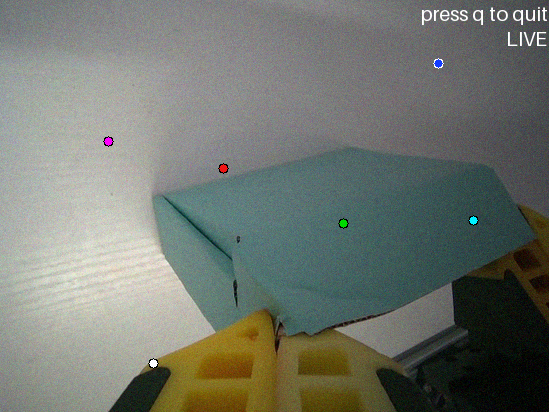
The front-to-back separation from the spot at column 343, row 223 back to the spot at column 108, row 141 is 54 mm.
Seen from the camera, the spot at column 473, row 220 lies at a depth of 128 mm.
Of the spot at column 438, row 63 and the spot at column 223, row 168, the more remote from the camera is the spot at column 438, row 63.
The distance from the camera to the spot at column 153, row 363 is 66 mm.
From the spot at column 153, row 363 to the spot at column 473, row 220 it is 121 mm.
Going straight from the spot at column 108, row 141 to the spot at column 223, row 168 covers 65 mm.
